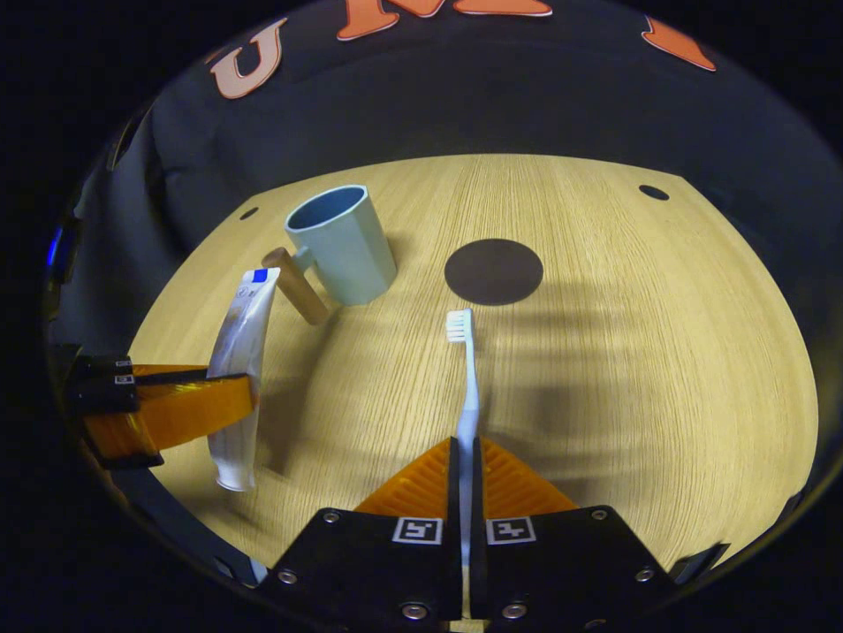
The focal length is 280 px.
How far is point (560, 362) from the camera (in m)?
0.185
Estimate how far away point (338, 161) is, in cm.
50.5
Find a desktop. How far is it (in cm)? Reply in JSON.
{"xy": [645, 367], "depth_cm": 17.3}
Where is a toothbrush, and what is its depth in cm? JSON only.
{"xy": [471, 394], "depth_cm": 15.7}
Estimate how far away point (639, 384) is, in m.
0.166
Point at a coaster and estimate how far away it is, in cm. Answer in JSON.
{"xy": [494, 271], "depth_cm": 24.4}
